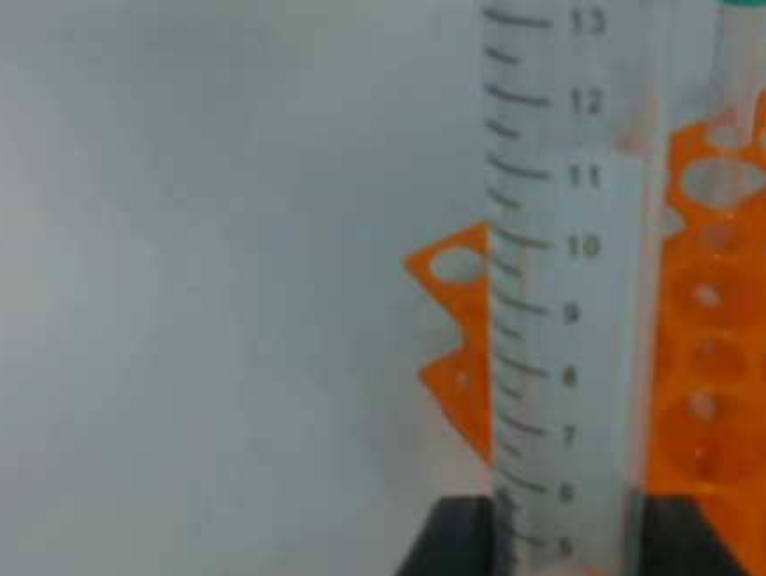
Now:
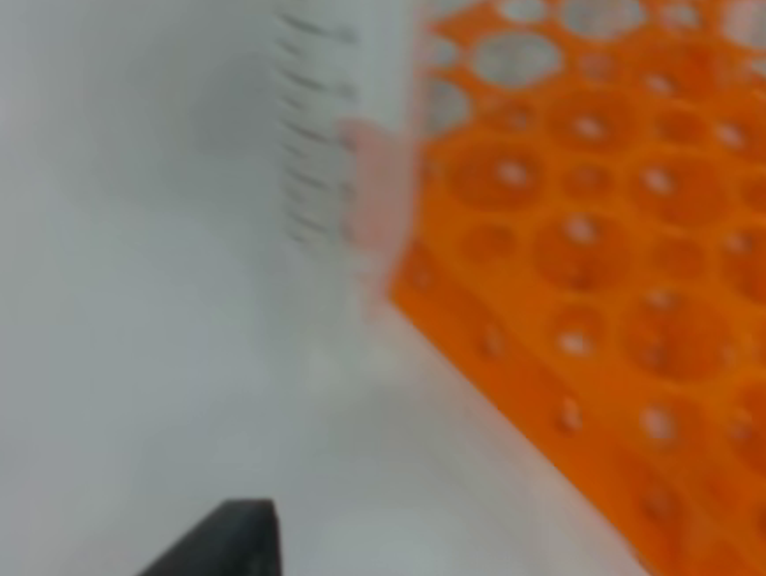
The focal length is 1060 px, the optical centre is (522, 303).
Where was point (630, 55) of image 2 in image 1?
[754, 226]
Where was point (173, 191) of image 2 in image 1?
[275, 349]
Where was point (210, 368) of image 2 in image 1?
[306, 542]
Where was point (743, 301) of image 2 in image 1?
out of view
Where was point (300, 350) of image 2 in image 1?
[401, 526]
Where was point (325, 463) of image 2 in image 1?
out of view
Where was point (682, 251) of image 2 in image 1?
out of view
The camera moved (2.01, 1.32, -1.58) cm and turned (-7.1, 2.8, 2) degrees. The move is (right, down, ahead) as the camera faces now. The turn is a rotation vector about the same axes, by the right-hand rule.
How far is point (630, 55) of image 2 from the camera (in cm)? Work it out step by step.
Same point in image 1: (754, 226)
Lens distortion: small
Corrected for the turn = (754, 226) rotated by (7.1, -2.8, -2) degrees = (699, 86)
Shift in x = 699 − 630 = 69 px
Pixels from centre = 699 − 522 = 177 px
Depth = (focal length × move right − pixels from centre × move ahead) / shift = (1060 × 2.01 − 177 × (-1.58)) / 69 = (2130.6 − (-279.66)) / 69 = 2410.26 / 69 = 34.9 cm
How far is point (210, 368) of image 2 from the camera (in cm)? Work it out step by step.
Same point in image 1: (306, 542)
Lens distortion: small
Corrected for the turn = (306, 542) rotated by (7.1, -2.8, -2) degrees = (263, 417)
Shift in x = 263 − 210 = 53 px
Pixels from centre = 263 − 522 = -259 px
Depth = (focal length × move right − pixels from centre × move ahead) / shift = (1060 × 2.01 − (-259) × (-1.58)) / 53 = (2130.6 − 409.22) / 53 = 1721.38 / 53 = 32.5 cm
